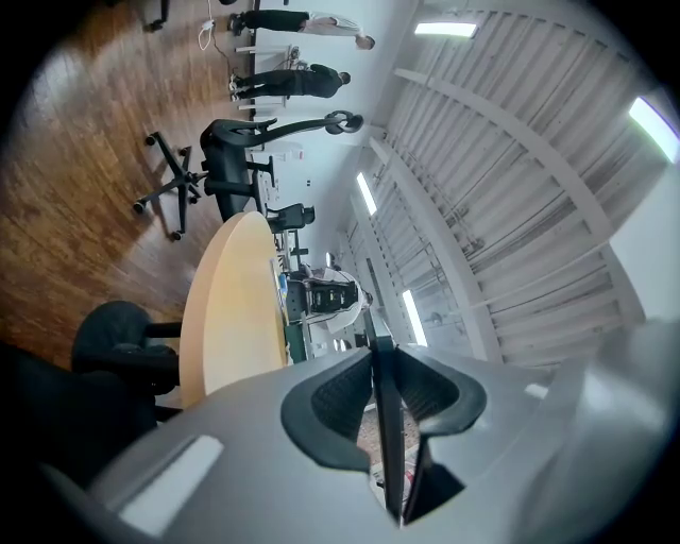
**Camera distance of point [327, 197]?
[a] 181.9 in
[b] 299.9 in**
a

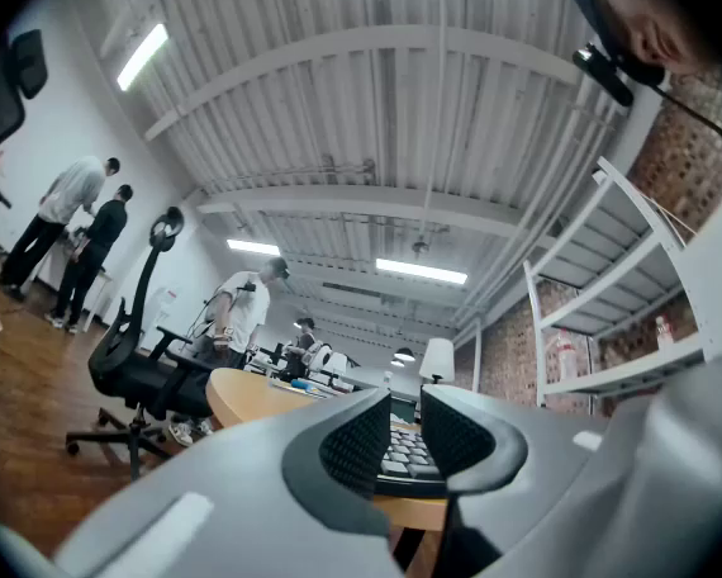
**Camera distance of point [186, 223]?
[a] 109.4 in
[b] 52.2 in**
a

